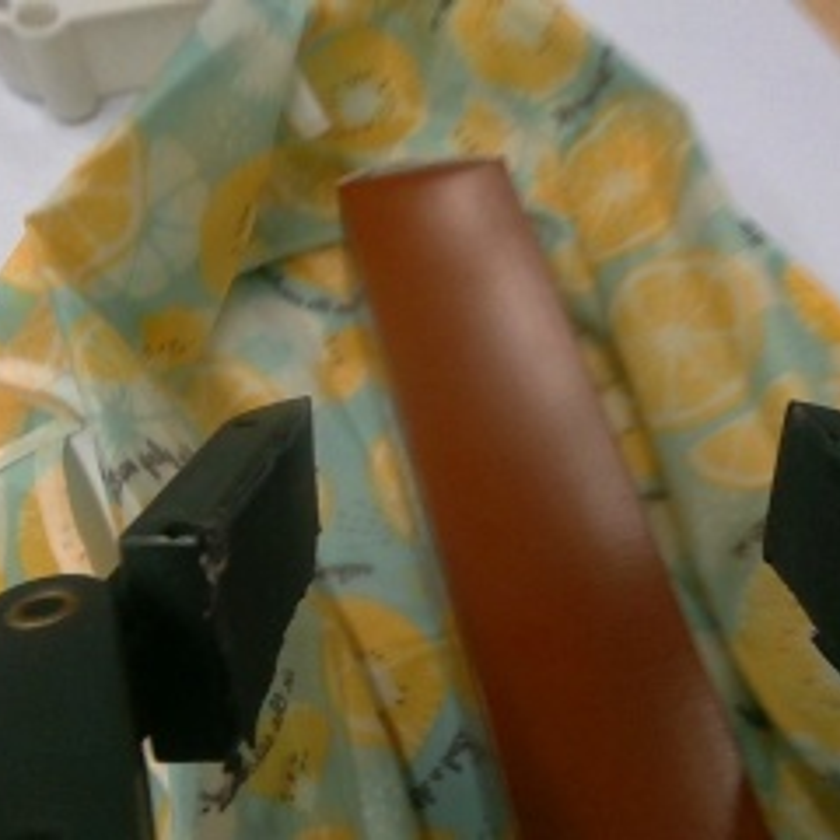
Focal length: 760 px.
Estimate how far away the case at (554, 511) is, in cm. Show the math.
Actual span: about 4.6 cm
Endpoints: (442, 551), (630, 485)
Span in the image = sqrt((630 - 442)^2 + (551 - 485)^2) = 199 px
Distance from the camera = focal length * actual span / span in the image = 760 * 4.6 / 199 = 17.6 cm
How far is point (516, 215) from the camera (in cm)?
20.7
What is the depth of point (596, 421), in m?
0.183
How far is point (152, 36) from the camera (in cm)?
25.9
